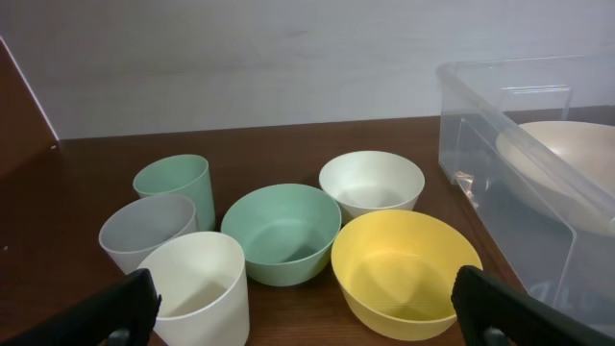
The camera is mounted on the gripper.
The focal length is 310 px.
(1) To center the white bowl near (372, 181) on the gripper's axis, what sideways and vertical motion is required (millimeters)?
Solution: 85 right, then 120 down
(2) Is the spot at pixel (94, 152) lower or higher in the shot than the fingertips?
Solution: Higher.
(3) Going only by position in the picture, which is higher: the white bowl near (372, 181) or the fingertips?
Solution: The white bowl near (372, 181).
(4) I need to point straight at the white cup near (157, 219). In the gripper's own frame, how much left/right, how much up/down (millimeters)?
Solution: 145 left, then 99 down
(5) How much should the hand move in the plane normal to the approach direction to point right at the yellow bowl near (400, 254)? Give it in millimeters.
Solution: 93 right, then 139 down
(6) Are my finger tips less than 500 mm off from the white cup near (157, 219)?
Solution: Yes.
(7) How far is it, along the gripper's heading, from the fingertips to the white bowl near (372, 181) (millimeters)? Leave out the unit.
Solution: 300
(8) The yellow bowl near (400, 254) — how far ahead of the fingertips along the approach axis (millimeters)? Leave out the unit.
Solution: 176
